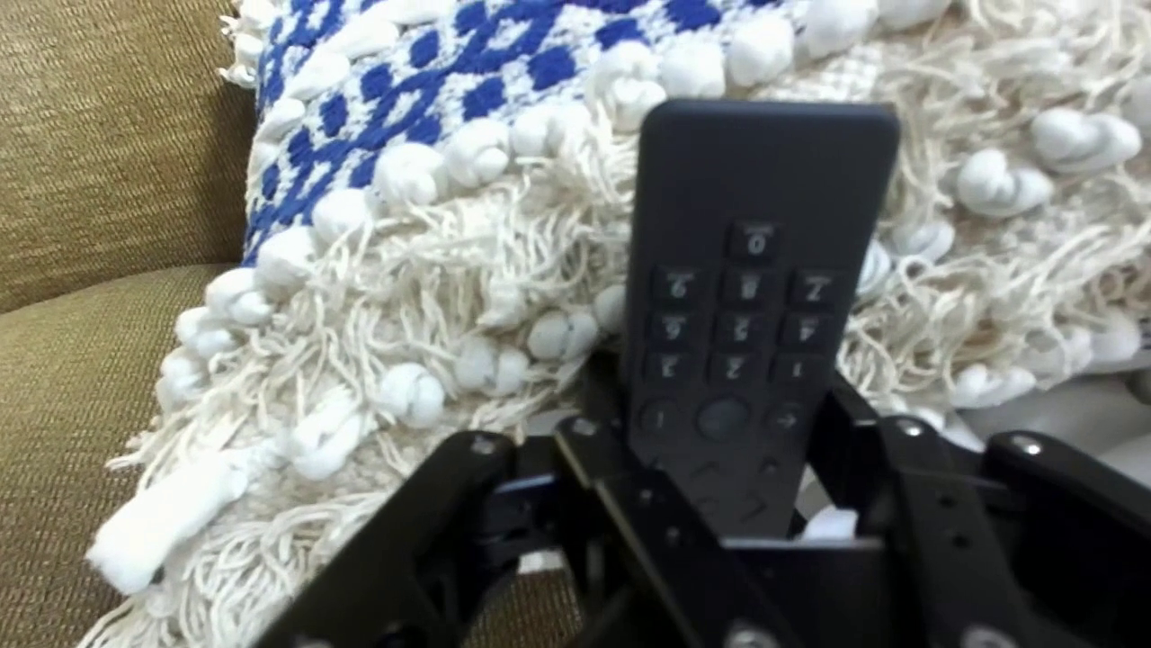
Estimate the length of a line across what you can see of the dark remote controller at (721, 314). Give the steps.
Actual size ≈ 4.4 cm
Endpoints: (626, 306), (844, 325)
Size in the image = sqrt((844 - 626)^2 + (325 - 306)^2) = 219 px
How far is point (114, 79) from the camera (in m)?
0.456
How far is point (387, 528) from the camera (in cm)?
9.6
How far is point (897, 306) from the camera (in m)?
0.154
